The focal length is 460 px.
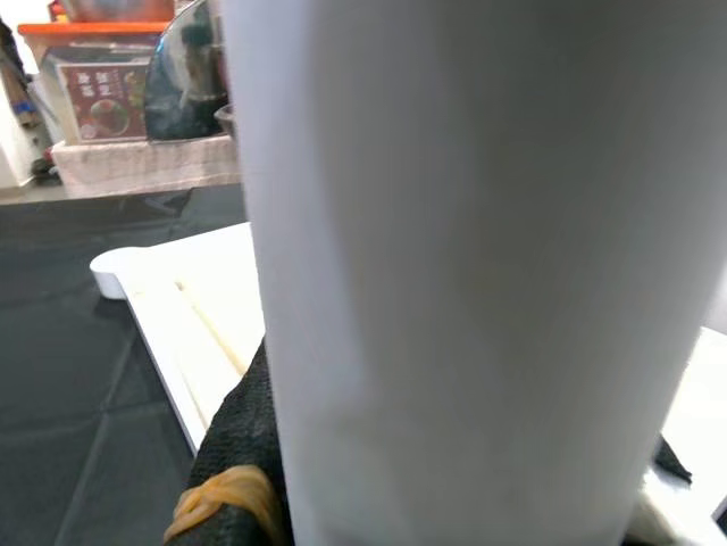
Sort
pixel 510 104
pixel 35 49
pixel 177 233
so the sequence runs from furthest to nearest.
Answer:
pixel 35 49 → pixel 177 233 → pixel 510 104

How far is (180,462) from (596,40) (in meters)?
0.317

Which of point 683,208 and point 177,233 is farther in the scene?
point 177,233

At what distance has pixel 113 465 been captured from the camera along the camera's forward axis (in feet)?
0.940

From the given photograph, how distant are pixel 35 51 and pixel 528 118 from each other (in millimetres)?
1404

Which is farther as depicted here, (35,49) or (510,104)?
(35,49)

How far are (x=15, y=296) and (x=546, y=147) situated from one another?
1.886 feet

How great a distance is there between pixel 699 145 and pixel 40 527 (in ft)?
1.096

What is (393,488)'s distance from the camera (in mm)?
58

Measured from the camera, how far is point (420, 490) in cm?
5.7

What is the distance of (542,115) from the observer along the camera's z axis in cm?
4.0

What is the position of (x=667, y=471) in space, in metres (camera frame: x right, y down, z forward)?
(0.043, 0.029, 0.065)

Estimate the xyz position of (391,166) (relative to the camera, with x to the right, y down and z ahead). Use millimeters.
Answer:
(3, -9, 43)

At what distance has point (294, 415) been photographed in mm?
62

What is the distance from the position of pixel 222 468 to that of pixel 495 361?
44mm

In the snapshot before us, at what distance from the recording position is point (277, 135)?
0.157ft

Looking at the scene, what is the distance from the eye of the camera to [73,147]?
3.759ft

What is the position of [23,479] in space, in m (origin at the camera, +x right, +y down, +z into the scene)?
(-0.207, 0.129, 0.280)

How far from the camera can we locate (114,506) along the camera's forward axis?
0.858 feet

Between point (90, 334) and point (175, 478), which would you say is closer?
point (175, 478)

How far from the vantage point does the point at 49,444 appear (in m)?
0.302

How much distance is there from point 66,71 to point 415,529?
1.350 m

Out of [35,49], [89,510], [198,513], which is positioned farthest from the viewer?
[35,49]
